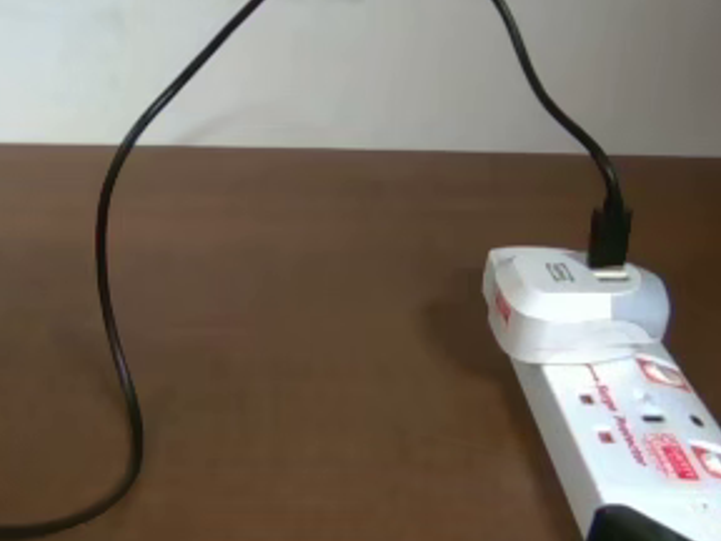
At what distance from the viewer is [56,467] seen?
321 millimetres

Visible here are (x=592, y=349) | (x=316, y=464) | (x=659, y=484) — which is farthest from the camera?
(x=592, y=349)

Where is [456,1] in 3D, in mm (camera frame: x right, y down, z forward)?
(64, -188, 585)

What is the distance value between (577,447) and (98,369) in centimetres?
21.0

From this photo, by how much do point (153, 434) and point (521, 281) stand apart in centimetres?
17.3

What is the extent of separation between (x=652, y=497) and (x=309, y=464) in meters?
0.126

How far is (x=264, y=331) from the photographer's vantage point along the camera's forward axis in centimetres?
41.8

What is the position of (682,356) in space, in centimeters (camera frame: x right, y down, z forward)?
(15.5, 4.2, 44.3)

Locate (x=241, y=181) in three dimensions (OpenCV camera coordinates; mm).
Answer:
(-85, -62, 567)

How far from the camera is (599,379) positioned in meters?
0.370

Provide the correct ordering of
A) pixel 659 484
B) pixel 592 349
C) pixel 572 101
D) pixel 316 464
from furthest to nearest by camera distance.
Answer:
1. pixel 572 101
2. pixel 592 349
3. pixel 316 464
4. pixel 659 484

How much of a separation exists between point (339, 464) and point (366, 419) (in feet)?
0.103

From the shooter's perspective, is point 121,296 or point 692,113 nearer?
point 121,296

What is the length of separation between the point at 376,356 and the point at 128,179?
0.805 ft

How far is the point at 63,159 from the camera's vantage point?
574mm

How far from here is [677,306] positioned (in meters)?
0.486

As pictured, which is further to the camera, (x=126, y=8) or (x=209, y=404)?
(x=126, y=8)

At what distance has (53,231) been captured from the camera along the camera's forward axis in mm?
483

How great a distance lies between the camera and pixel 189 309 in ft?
1.404

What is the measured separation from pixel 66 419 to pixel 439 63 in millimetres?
387

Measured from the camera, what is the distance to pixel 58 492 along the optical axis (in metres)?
0.310

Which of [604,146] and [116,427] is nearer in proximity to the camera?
[116,427]

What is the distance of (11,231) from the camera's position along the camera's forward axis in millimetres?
478
